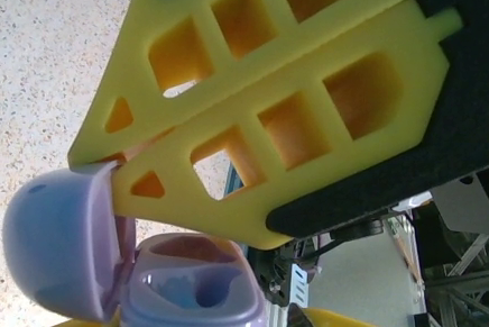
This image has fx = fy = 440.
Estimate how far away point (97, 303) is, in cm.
6.2
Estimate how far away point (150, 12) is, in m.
0.073
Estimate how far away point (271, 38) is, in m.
0.069
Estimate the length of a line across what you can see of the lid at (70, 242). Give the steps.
Physical size ≈ 2.3 cm
Edge pixels: (60, 170), (81, 318)
Size in pixels = √((81 − 60)² + (318 − 170)²) = 149 px
